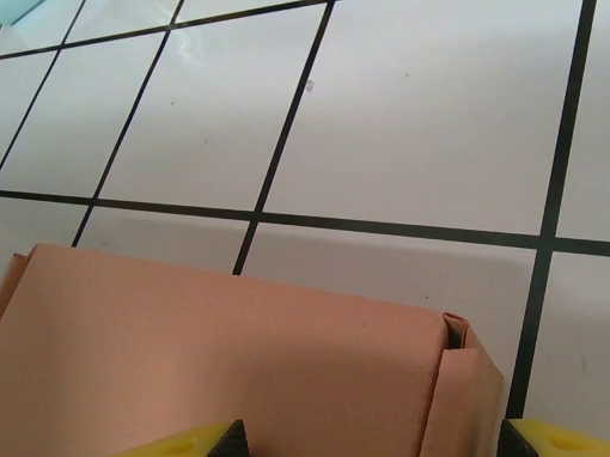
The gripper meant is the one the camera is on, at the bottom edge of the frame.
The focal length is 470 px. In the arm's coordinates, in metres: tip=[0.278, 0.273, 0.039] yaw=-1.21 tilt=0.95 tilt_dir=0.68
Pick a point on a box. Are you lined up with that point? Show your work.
Box: pixel (219, 364)
Going straight down, the gripper lands at: (372, 447)
Gap right in the image ≈ -0.034 m
Gap up in the image ≈ 0.018 m
Image right, in the arm's axes = (cos(yaw), sin(yaw)) = (cos(-1.21), sin(-1.21)) = (0.353, -0.936)
Image up, in the arm's axes = (-sin(yaw), cos(yaw)) = (0.936, 0.353)
Move = gap right · image right + gap up · image up = -0.034 · (0.353, -0.936) + 0.018 · (0.936, 0.353) = (0.005, 0.038) m
Goal = tip + move = (0.278, 0.273) + (0.005, 0.038) = (0.283, 0.311) m
Length of the move = √(0.005² + 0.038²) = 0.038 m
Lined up (within 0.02 m)? 0.038 ≥ 0.02, so no
